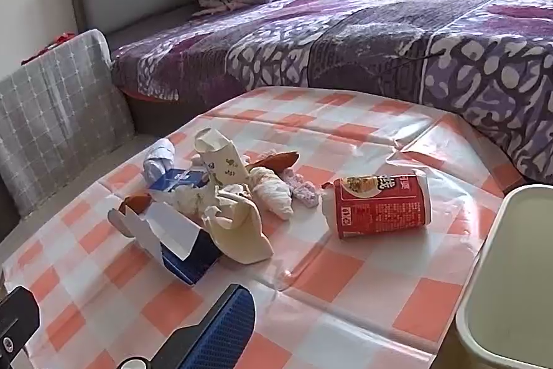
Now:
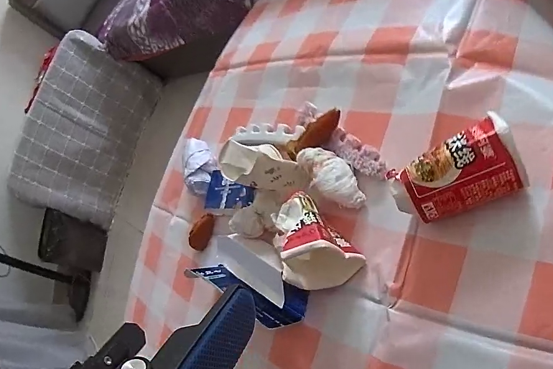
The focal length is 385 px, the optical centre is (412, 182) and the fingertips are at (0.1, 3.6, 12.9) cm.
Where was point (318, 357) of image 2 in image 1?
[190, 320]
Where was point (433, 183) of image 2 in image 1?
[357, 193]
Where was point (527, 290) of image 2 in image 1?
[408, 297]
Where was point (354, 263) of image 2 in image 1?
[264, 250]
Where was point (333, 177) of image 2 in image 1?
[275, 187]
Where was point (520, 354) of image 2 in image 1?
[389, 346]
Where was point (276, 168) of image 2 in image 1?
[235, 163]
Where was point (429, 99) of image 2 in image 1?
[369, 168]
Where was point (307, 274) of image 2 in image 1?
[222, 237]
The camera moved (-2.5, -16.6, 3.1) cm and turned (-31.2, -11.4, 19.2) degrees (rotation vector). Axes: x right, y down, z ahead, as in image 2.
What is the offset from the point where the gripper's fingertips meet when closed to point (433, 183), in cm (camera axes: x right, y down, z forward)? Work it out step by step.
Match in image 1: (357, 193)
Lens distortion: small
Without the rotation = (357, 193) rotated by (31.2, 11.4, -19.2) degrees = (401, -24)
Disparity in y = -24 − 183 = -207 px
Pixels from centre = -24 − 182 = -206 px
Depth = (focal length × move down − pixels from centre × move ahead) / disparity = (385 × (-16.6) − (-206) × 3.1) / (-207) = (-6391 − (-638.6)) / (-207) = -5752.4 / (-207) = 27.8 cm
Right of the camera = (x − centre x) × depth / focal length = (433 − 412) × 27.8 / 385 = 1.5 cm
Down from the camera = (y − centre y) × depth / focal length = (183 − 182) × 27.8 / 385 = 0.1 cm
Offset = (right, down, depth) − fingertips = (1.5, 0.1, 27.8) − (0.1, 3.6, 12.9) = (1.4, -3.5, 14.9) cm
Between the fingers? no
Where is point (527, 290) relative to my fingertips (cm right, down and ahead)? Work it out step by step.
Match in image 1: (408, 297)
Lens distortion: small
Without the rotation = (408, 297) rotated by (31.2, 11.4, -19.2) degrees = (489, 67)
Disparity in y = 67 − 290 = -223 px
Pixels from centre = 67 − 182 = -115 px
Depth = (focal length × move down − pixels from centre × move ahead) / disparity = (385 × (-16.6) − (-115) × 3.1) / (-223) = (-6391 − (-356.5)) / (-223) = -6034.5 / (-223) = 27.1 cm
Right of the camera ≈ 8.6 cm
Down from the camera ≈ 8.1 cm
Offset = (right, down, depth) − fingertips = (8.6, 8.1, 27.1) − (0.1, 3.6, 12.9) = (8.5, 4.5, 14.2) cm
Between the fingers? no
